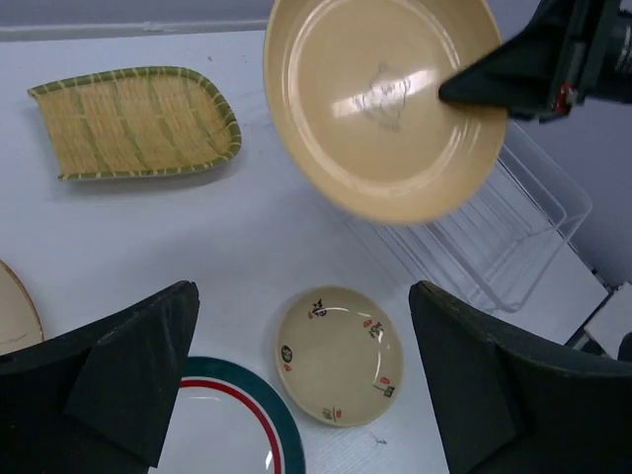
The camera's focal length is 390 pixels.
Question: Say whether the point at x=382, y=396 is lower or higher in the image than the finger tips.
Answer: The point at x=382, y=396 is lower in the image.

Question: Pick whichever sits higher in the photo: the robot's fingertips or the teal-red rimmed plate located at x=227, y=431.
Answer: In the photo, the robot's fingertips appear higher than the teal-red rimmed plate located at x=227, y=431.

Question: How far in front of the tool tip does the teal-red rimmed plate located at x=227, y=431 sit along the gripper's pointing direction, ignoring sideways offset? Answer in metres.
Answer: Estimated 0.006 metres.

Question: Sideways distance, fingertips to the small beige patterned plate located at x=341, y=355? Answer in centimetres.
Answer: Just about 3.1 centimetres right.

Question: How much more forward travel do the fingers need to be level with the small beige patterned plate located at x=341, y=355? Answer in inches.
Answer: 3.6 inches forward.

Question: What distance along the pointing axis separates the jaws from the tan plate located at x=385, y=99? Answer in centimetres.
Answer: 18.9 centimetres more.

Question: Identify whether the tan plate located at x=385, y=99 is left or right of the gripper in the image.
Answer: I'm going with right.

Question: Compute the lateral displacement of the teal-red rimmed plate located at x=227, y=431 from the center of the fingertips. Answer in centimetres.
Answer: From here, 7.8 centimetres left.

